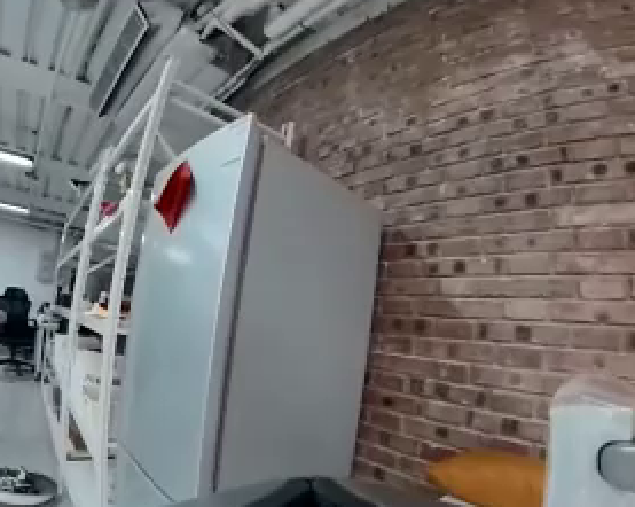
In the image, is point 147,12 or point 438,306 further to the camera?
point 147,12

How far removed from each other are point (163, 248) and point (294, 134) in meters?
1.07

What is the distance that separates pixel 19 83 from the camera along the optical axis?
86.25 inches

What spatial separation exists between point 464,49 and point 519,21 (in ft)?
0.70

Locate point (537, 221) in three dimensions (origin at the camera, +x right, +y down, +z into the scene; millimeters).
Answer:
(574, -99, 833)

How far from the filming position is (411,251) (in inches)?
42.44

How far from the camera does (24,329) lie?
3999mm

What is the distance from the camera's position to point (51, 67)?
2338 millimetres

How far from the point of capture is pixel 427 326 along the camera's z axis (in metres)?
0.96

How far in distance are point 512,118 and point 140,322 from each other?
3.976 feet

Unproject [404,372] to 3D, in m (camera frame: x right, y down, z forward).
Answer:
(0.262, 0.350, 0.970)

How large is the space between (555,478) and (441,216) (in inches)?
37.02

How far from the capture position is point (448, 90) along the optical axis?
114.1 cm

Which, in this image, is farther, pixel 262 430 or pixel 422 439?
pixel 422 439

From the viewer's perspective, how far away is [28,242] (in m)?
4.31

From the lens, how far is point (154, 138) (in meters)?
1.10

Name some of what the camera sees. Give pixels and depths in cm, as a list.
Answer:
- bag [597, 430]: 15.5 cm
